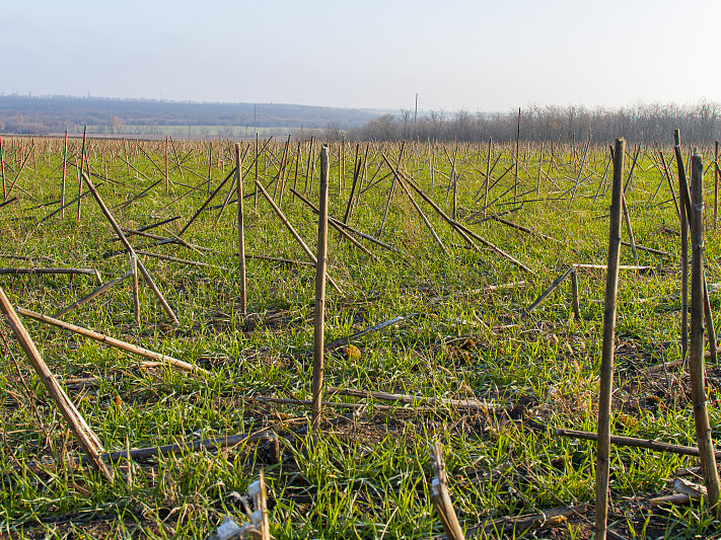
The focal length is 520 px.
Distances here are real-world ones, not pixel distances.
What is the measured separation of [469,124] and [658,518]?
201ft

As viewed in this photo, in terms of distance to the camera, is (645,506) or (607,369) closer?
(607,369)

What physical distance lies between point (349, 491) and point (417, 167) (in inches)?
520

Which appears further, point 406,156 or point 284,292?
point 406,156

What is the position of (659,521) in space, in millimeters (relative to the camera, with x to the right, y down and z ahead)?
(1001, 843, 1779)

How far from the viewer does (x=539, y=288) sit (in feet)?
13.2

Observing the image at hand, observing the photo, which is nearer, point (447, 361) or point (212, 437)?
point (212, 437)

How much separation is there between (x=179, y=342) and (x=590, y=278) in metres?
3.25

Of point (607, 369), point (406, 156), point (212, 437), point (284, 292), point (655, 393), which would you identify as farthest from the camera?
point (406, 156)

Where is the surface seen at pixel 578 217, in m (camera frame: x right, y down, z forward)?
(3.00, -0.73, 7.29)

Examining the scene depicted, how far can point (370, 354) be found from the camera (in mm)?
2970

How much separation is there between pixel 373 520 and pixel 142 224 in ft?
20.3

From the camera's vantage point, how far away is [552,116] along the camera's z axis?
1701 inches

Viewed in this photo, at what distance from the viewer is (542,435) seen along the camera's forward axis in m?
2.24

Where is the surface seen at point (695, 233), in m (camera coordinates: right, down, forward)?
(0.96, -0.10, 1.52)

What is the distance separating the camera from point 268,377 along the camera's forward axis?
2653 mm

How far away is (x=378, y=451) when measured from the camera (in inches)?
80.7

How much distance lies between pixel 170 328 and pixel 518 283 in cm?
257

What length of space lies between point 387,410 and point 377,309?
4.28 feet

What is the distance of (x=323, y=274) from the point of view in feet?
6.48

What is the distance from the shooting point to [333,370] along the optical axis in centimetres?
279

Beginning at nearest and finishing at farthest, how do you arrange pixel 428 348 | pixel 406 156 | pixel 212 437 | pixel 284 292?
pixel 212 437
pixel 428 348
pixel 284 292
pixel 406 156

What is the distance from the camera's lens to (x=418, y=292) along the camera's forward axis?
4.08 meters
